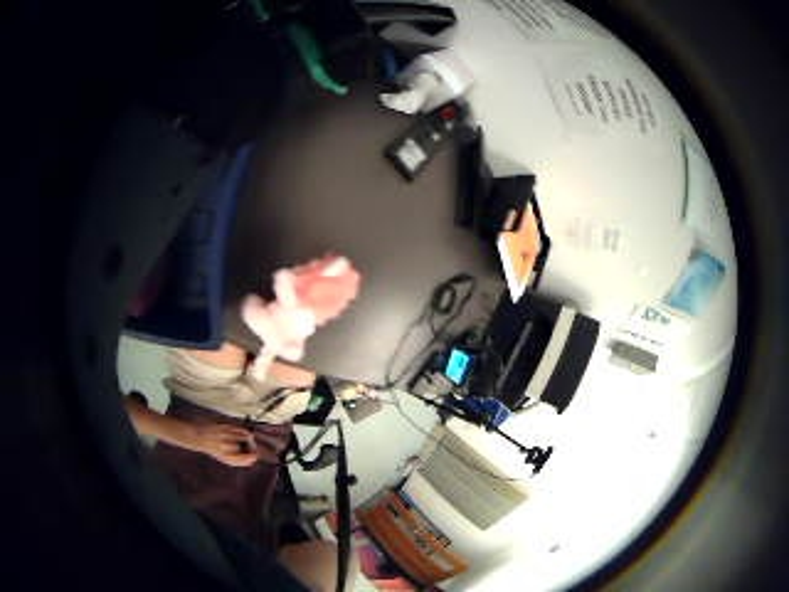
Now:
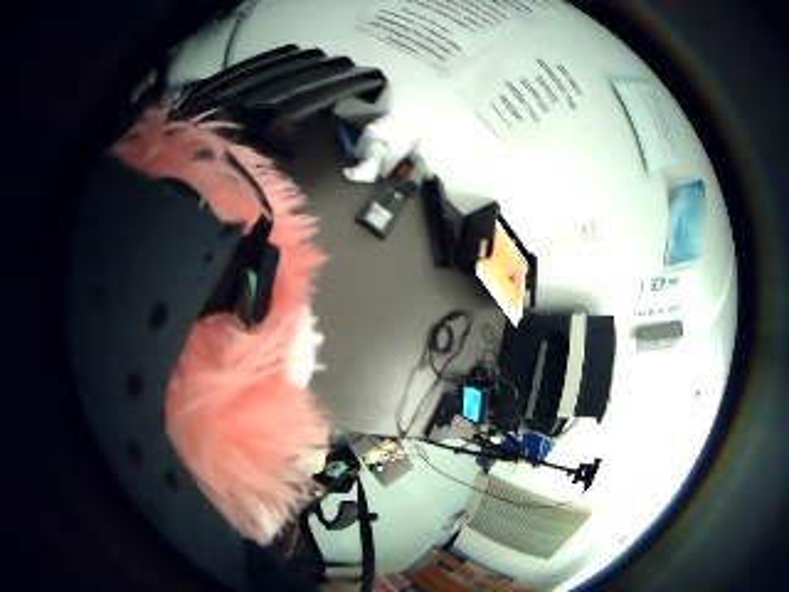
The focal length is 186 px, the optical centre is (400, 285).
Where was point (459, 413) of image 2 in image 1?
[442, 371]
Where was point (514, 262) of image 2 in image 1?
[530, 241]
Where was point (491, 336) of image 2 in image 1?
[487, 305]
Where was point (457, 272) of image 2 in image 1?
[474, 235]
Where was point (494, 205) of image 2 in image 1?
[531, 179]
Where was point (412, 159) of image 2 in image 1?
[460, 103]
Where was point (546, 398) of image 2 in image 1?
[517, 372]
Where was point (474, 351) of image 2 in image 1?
[470, 317]
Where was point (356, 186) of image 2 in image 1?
[392, 114]
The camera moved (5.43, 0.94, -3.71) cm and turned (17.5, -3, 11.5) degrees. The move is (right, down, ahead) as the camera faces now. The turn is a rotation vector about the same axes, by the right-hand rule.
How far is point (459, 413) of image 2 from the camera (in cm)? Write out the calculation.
Same point in image 1: (442, 371)
Lens distortion: too large to triangulate
Depth ≈ 52.3 cm
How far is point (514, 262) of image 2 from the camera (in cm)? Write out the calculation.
Same point in image 1: (530, 241)
Lens distortion: too large to triangulate
Depth ≈ 63.5 cm
